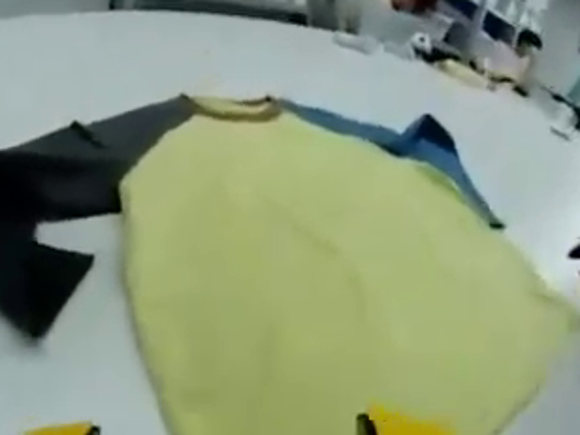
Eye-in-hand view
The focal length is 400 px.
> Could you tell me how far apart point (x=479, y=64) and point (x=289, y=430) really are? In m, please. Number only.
1.905
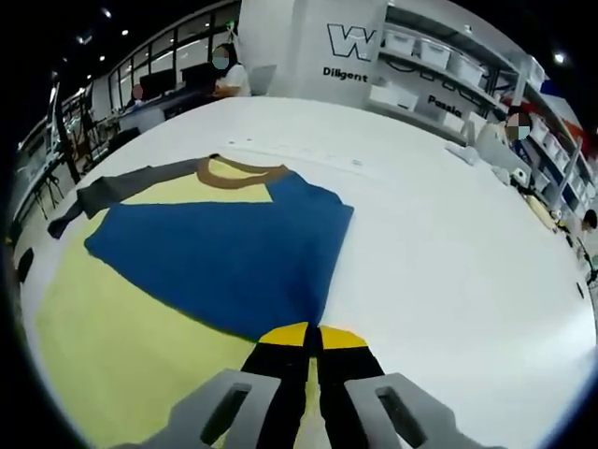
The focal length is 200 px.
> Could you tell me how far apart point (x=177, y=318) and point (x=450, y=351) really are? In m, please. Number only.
0.217
